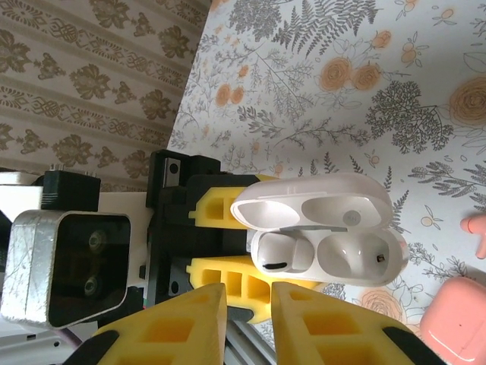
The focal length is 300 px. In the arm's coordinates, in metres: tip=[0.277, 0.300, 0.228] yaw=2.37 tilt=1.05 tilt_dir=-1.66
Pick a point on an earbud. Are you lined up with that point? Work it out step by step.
Earbud: pixel (474, 224)
Going straight down, the gripper lands at: (444, 278)
Gap right in the image ~ 0.027 m
Gap up in the image ~ 0.037 m
Image right, in the arm's axes = (cos(yaw), sin(yaw)) = (cos(2.37), sin(2.37)) = (-0.717, 0.697)
Image up, in the arm's axes = (-sin(yaw), cos(yaw)) = (-0.697, -0.717)
Move = gap right * image right + gap up * image up = 0.027 * (-0.717, 0.697) + 0.037 * (-0.697, -0.717) = (-0.045, -0.008) m
Goal = tip + move = (0.277, 0.300) + (-0.045, -0.008) = (0.232, 0.292) m
Distance to move = sqrt((-0.045)**2 + (-0.008)**2) = 0.046 m
Lined up (within 0.02 m)? 0.046 >= 0.02, so no
